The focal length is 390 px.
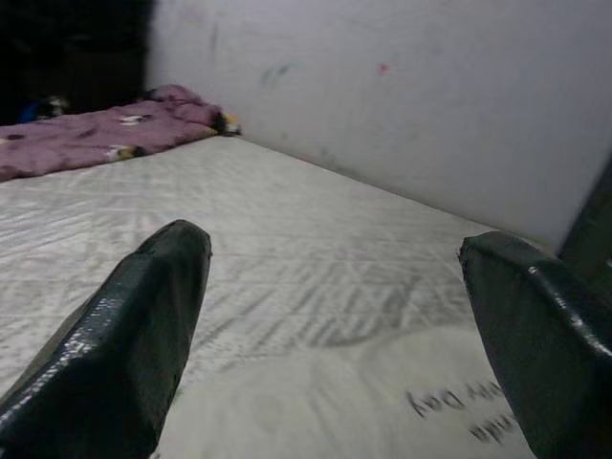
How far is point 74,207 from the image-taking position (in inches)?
36.59

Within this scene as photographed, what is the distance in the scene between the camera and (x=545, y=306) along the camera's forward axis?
6.8 centimetres

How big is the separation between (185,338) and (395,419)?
0.349 m

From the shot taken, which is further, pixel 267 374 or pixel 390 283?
pixel 390 283

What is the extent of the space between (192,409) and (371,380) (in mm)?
187

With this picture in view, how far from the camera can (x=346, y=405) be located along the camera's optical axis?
383 millimetres

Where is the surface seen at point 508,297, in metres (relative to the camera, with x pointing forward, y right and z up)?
(0.080, 0.042, -0.015)

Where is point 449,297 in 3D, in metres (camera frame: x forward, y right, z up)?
(0.862, 0.317, -0.161)

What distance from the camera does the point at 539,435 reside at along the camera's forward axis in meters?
0.072

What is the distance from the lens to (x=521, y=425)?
78 millimetres

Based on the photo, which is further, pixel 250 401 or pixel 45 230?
pixel 45 230

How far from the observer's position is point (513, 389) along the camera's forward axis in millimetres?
81

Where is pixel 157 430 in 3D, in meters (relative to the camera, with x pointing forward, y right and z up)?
(0.073, -0.028, -0.039)

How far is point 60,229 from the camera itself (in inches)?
33.08

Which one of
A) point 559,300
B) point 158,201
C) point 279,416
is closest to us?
point 559,300

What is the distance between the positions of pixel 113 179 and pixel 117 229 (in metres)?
0.294

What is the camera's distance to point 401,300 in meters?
0.821

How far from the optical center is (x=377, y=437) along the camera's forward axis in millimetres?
354

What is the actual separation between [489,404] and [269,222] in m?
0.709

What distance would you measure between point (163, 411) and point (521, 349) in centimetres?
7.2

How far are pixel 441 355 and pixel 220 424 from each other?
290 mm

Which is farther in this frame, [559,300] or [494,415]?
[494,415]

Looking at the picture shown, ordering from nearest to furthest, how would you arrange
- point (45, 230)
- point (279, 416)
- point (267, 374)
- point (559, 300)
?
point (559, 300), point (279, 416), point (267, 374), point (45, 230)
